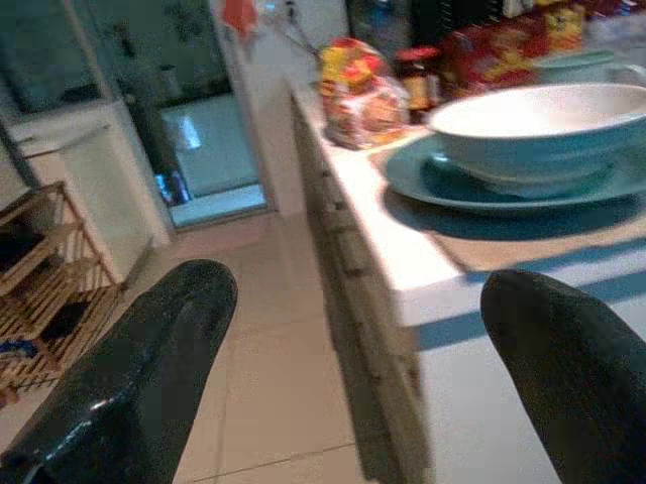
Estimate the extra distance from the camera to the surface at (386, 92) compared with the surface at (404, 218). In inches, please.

About 8.2 inches

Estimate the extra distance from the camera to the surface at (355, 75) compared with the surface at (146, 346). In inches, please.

About 18.7 inches

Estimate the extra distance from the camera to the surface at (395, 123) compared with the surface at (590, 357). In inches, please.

About 19.8 inches

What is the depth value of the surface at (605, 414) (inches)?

About 2.4 inches

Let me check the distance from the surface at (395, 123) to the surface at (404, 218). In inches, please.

About 10.3 inches

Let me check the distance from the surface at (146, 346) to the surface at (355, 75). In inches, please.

About 21.2 inches

